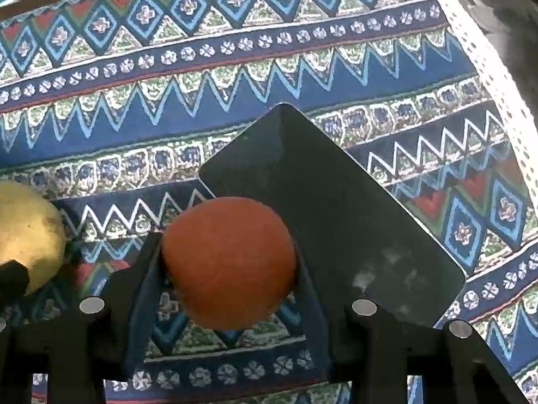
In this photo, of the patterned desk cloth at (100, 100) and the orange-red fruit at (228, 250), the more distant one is the patterned desk cloth.
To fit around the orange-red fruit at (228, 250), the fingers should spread 39mm.
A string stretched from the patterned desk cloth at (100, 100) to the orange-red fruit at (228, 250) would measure 173mm.
